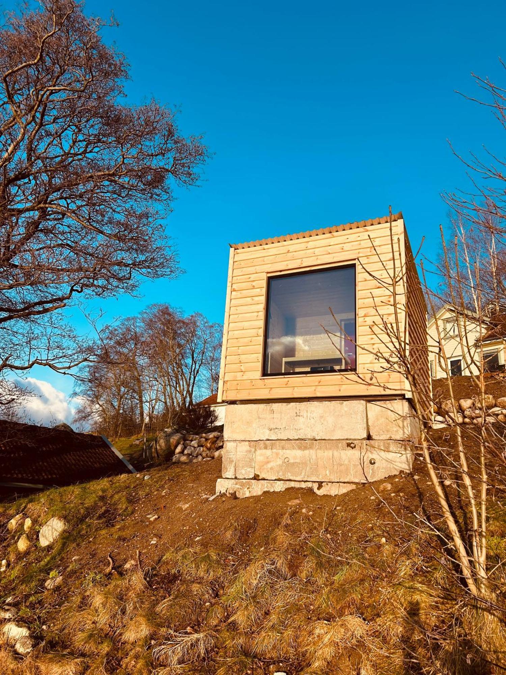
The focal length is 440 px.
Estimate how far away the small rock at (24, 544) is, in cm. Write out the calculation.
Edges: (23, 534), (23, 553)
Real size ~ 33.1 cm
Apparent size = 553 - 534 = 19 px
Distance = focal length * real size / apparent size = 440 * 33.1 / 19 = 766.5 cm
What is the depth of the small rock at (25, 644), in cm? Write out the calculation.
Edges: (14, 645), (33, 645)
Real size ~ 23.3 cm
Apparent size = 33 - 14 = 19 px
Distance = focal length * real size / apparent size = 440 * 23.3 / 19 = 539.6 cm
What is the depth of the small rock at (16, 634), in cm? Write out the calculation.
Edges: (0, 632), (29, 632)
Real size ~ 36.8 cm
Apparent size = 29 - 0 = 29 px
Distance = focal length * real size / apparent size = 440 * 36.8 / 29 = 558.3 cm
